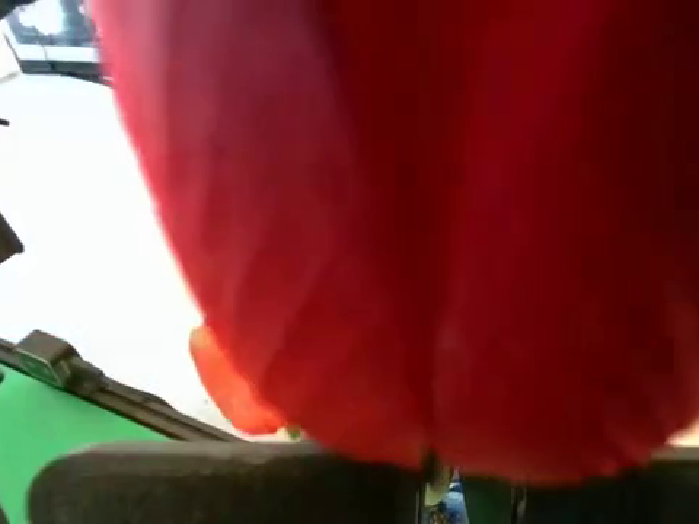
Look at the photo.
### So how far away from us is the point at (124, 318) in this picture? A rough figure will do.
160cm.

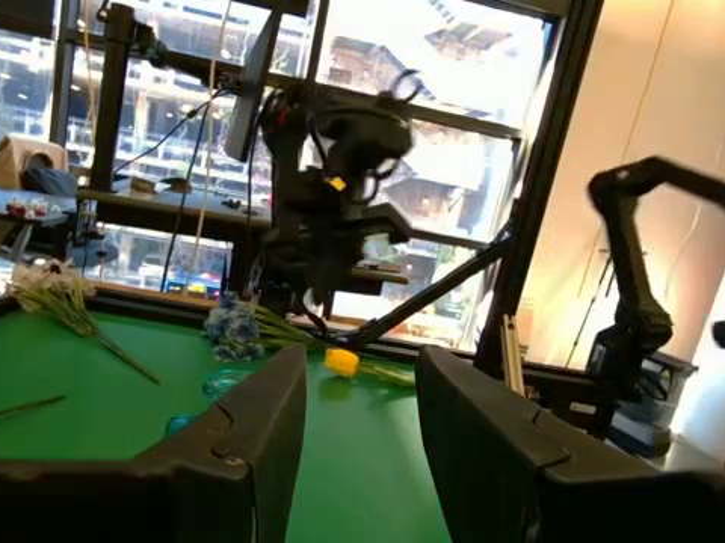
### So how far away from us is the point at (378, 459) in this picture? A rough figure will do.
50cm.

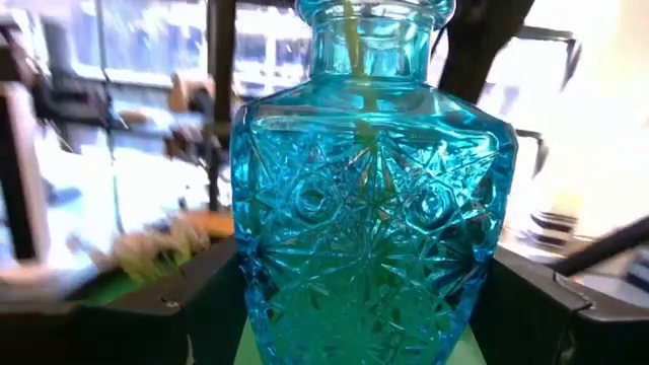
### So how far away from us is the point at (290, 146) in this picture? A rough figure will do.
8cm.

